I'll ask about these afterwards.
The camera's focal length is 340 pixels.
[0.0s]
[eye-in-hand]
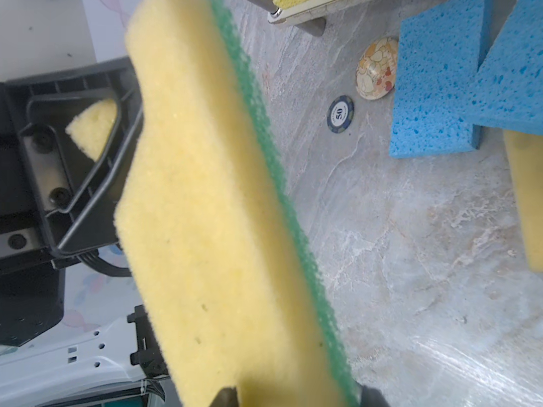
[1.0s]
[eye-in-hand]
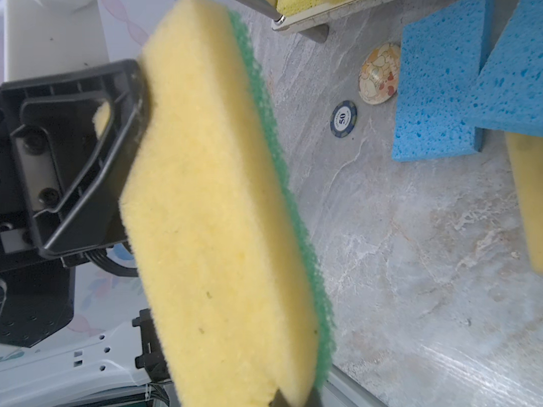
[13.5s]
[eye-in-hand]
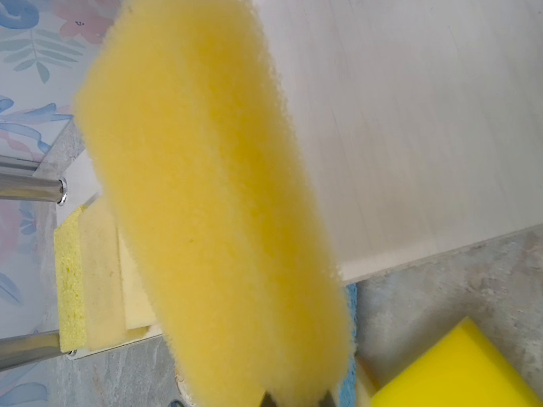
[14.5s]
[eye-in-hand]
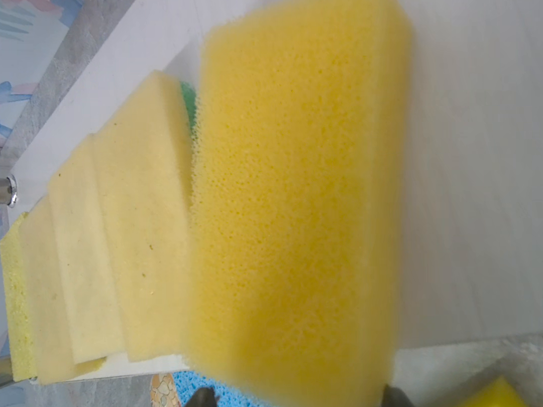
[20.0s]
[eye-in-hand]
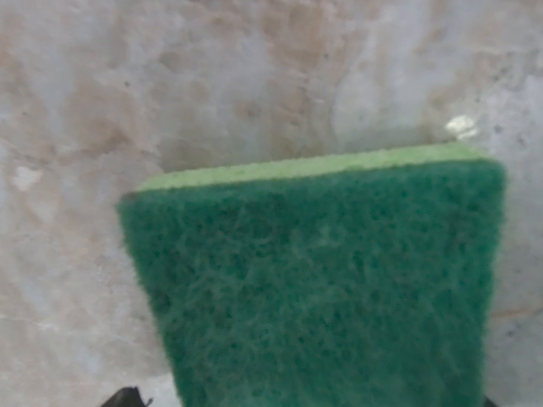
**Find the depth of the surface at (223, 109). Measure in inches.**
3.0

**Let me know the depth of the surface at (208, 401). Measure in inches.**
3.1

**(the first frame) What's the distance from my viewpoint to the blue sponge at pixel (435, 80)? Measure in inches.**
10.9

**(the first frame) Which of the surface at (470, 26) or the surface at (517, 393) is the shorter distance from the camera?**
surface at (517, 393)

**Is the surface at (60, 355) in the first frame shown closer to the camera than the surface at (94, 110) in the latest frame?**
Nope

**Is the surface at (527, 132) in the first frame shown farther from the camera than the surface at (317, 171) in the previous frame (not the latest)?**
Yep

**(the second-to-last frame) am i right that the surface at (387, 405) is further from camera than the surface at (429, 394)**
Nope

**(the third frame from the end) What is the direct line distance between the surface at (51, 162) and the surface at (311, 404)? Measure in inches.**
27.2

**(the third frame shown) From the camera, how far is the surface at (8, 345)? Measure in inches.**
13.1

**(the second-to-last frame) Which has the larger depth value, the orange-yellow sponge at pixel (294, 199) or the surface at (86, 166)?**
surface at (86, 166)

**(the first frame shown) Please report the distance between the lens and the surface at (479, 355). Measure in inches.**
9.3

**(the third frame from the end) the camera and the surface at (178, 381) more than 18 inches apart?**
Nope

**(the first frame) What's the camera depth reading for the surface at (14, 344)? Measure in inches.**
10.3

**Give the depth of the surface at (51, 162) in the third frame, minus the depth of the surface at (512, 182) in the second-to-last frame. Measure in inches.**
21.6

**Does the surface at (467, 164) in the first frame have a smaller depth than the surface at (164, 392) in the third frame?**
Yep

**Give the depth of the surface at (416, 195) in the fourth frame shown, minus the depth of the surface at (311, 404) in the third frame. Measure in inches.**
1.0

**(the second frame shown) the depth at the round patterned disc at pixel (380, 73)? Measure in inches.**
13.5

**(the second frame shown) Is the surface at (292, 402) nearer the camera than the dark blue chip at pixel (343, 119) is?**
Yep

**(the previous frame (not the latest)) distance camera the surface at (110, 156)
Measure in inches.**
7.2

